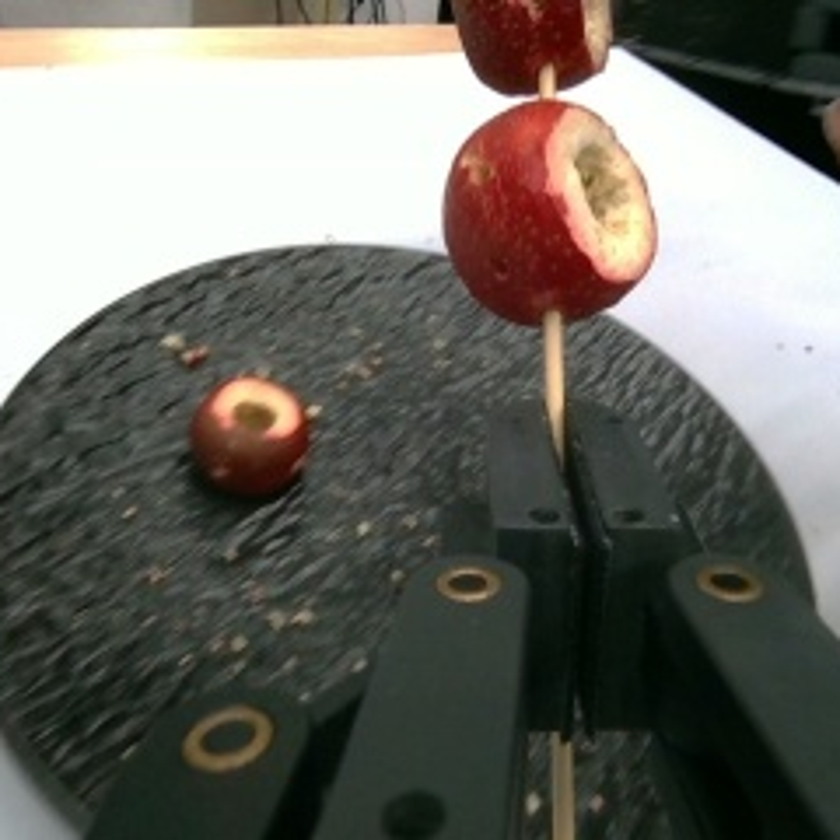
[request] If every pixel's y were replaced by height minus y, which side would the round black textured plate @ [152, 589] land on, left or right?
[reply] left
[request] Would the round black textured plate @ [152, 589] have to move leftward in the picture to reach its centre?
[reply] no
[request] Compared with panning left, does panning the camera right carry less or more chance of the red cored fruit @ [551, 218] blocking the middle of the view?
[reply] more
